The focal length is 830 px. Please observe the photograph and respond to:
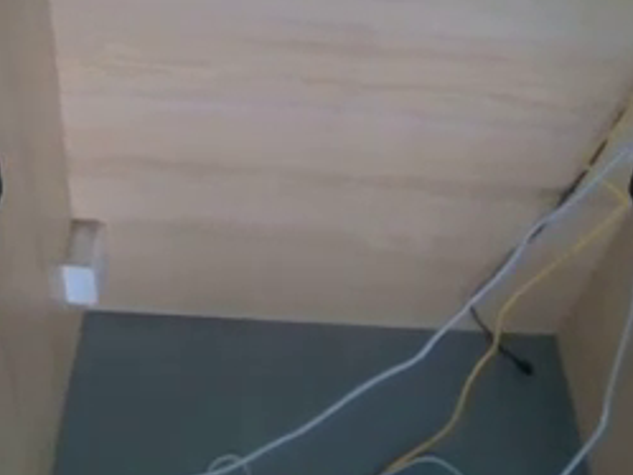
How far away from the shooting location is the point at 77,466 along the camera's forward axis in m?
1.17

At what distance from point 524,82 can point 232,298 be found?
54.7cm

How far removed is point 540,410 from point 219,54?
732 millimetres

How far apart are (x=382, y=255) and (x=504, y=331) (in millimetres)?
273

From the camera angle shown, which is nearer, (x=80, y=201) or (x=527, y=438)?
(x=80, y=201)

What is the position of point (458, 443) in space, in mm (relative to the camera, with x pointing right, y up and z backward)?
(203, -295, -1278)

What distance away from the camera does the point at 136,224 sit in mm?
1190

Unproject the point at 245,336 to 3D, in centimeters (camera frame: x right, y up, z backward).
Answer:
(-11.0, -15.2, -133.6)

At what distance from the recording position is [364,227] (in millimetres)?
1214

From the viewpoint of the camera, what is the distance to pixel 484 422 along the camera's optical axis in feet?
4.28

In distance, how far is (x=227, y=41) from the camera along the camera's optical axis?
0.97m

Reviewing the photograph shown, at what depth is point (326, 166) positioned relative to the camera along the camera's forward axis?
1.12 meters

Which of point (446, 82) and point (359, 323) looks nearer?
point (446, 82)

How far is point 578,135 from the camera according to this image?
3.613 feet

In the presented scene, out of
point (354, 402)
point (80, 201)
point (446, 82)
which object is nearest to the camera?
point (446, 82)

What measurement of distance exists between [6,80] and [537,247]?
781 millimetres

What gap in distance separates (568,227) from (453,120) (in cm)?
26.4

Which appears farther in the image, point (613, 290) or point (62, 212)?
point (613, 290)

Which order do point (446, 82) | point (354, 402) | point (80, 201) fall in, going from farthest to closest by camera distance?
point (354, 402) > point (80, 201) > point (446, 82)

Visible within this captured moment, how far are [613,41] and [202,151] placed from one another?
50.4 centimetres

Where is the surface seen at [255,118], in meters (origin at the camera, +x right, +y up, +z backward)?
(-0.075, 0.147, -1.056)

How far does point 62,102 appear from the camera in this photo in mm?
1023

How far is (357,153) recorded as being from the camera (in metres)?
1.11
